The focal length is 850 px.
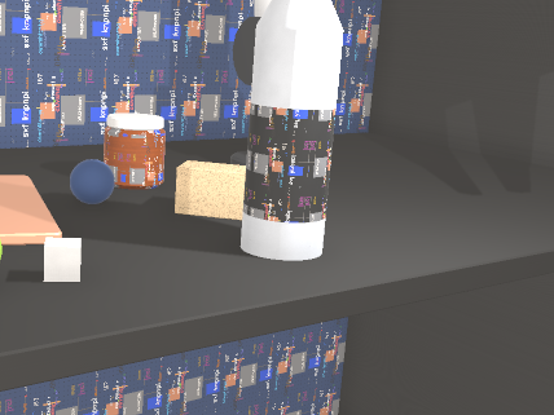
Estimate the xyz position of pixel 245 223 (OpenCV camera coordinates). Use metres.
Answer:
(-0.033, 0.016, 0.898)

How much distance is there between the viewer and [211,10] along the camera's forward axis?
1.647 m

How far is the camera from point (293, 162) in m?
0.858

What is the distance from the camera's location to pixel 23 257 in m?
0.812

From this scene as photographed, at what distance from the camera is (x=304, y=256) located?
88.6cm

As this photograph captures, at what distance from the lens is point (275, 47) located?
2.758 feet

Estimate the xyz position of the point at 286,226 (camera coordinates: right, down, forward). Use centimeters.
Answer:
(1.0, 2.0, 87.2)

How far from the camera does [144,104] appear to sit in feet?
5.220

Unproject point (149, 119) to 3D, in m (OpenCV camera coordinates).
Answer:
(-0.175, -0.121, 1.161)

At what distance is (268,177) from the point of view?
866 millimetres

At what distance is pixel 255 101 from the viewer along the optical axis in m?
0.868

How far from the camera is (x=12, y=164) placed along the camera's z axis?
4.217 feet
